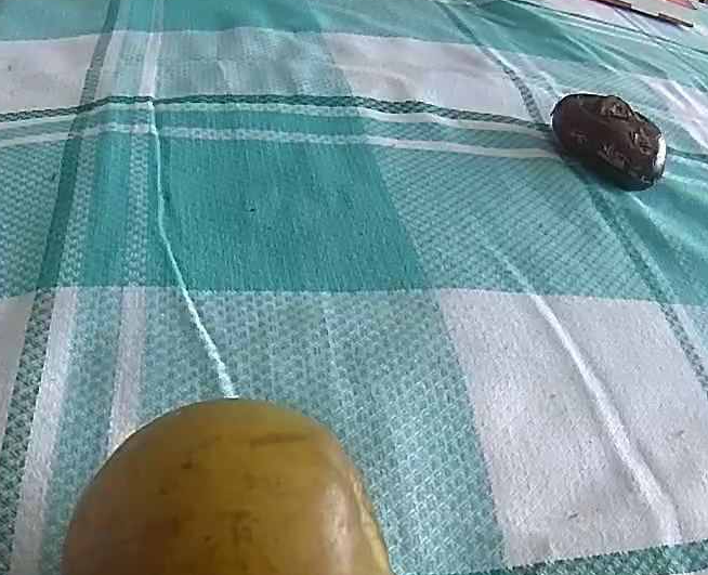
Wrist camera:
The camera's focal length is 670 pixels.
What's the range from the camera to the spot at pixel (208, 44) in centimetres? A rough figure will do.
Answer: 27
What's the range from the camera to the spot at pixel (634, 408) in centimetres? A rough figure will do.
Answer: 16
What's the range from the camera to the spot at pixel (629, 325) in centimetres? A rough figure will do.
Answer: 18
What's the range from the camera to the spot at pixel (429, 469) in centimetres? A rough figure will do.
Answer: 13
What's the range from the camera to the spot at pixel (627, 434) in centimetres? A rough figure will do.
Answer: 15
